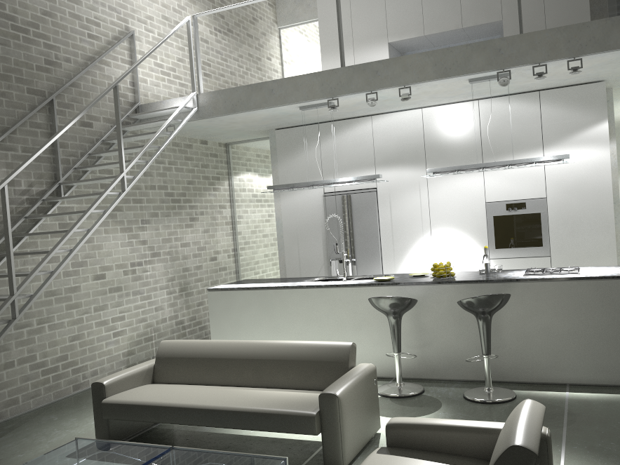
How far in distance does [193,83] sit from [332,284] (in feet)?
9.93

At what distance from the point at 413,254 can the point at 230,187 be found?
332cm

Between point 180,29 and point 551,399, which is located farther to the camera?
point 180,29

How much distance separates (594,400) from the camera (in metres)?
5.16

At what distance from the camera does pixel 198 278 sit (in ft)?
29.3

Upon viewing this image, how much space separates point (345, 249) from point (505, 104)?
2724mm

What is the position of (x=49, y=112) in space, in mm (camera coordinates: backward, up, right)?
(-6566, 1274, -2768)

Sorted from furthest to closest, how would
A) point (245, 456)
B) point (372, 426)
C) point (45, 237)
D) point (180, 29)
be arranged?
point (180, 29), point (45, 237), point (372, 426), point (245, 456)

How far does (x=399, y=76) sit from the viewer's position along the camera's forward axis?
6535mm

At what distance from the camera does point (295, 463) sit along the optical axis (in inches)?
168

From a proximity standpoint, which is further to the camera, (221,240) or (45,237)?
(221,240)

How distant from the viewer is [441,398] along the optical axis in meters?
5.53

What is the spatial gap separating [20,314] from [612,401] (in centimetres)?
485

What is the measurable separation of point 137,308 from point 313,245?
8.26ft

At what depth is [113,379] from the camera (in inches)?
193

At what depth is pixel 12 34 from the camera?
620cm

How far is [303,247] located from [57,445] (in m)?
4.46

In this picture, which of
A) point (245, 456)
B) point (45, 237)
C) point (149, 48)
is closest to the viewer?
point (245, 456)

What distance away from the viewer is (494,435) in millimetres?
3146

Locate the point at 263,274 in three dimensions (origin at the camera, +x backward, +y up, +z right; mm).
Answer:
(-9716, -659, -731)

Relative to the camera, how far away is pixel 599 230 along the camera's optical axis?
23.7 feet

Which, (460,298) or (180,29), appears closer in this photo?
(460,298)

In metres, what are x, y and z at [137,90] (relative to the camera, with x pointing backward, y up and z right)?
(-7.83, 1.80, -2.18)
